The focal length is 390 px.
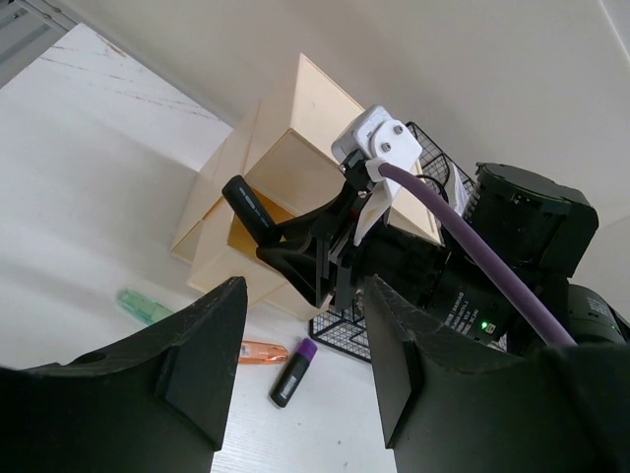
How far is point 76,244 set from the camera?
40.4 centimetres

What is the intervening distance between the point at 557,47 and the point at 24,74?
783mm

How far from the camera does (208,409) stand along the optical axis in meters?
0.100

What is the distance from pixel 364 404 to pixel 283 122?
431 millimetres

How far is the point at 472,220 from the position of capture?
0.815 ft

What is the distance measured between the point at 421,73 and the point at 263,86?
0.279m

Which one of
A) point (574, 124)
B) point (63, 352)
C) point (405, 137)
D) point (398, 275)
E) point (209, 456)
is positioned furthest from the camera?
point (574, 124)

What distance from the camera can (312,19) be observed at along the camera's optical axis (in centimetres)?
60.5

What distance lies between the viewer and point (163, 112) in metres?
0.603

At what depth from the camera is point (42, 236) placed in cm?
38.5

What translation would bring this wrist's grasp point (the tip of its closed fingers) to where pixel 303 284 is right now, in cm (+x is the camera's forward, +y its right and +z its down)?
(18.4, -0.6, 2.0)

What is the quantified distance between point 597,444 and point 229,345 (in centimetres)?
10.8

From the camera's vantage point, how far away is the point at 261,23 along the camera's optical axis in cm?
60.9

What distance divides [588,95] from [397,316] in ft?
2.644

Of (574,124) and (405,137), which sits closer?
(405,137)

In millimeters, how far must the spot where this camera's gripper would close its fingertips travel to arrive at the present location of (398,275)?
137

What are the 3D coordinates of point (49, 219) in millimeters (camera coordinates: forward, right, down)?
(398, -280, -24)

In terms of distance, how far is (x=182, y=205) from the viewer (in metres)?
0.532

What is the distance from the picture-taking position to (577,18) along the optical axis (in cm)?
60.1

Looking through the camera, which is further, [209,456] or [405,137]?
[405,137]

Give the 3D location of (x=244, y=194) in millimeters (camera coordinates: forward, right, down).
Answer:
(324, -61, -40)

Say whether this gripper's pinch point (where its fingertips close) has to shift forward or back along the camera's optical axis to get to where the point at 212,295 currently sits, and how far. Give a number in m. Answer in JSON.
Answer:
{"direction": "back", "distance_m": 0.029}

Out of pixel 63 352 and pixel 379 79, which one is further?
pixel 379 79

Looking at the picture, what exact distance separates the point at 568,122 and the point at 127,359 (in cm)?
87.0

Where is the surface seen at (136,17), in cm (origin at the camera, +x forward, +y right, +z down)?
(60.4, -28.8, -35.6)

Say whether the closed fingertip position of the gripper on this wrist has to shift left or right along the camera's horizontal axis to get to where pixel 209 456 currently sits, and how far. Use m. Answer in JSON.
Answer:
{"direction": "left", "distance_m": 0.023}

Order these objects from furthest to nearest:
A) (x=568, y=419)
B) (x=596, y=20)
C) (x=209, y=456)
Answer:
(x=596, y=20) → (x=209, y=456) → (x=568, y=419)
